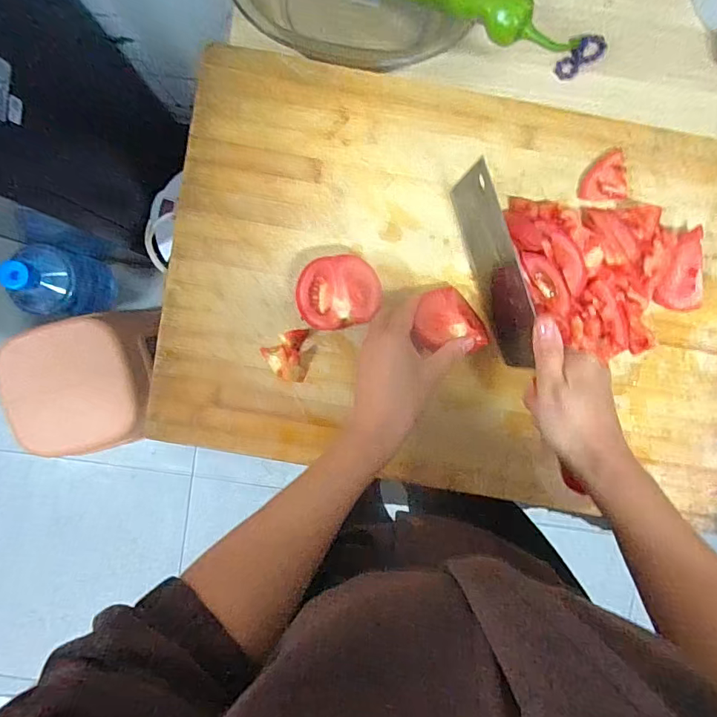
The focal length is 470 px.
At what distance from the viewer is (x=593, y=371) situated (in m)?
0.331

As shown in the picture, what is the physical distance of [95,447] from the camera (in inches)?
39.39

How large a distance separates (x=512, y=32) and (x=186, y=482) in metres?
1.163

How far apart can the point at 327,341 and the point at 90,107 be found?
0.772 m

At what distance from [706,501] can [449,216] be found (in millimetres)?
367

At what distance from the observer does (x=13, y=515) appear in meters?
1.243

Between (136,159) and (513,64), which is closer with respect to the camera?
(513,64)

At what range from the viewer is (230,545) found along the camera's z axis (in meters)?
0.285

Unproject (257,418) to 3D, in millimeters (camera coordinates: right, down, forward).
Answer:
(-94, 56, 435)

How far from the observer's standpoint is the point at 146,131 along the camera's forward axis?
954mm

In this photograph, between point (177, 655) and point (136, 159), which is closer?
point (177, 655)

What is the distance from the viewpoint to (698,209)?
1.397 feet

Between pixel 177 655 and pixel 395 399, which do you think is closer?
pixel 177 655

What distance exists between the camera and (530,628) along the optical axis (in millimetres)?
147

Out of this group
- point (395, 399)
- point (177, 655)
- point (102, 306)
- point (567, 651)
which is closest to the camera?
point (567, 651)

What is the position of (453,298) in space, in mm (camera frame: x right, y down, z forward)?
(84, -53, 414)

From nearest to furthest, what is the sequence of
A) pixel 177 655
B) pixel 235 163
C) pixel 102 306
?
1. pixel 177 655
2. pixel 235 163
3. pixel 102 306

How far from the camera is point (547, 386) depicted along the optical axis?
33.1 cm

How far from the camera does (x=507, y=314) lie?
42.5 cm

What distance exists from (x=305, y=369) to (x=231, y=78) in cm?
26.8

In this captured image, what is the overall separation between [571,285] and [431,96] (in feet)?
0.703

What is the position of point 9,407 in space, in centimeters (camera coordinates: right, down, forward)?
(-64.7, 9.0, 86.3)

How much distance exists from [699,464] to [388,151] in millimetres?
417
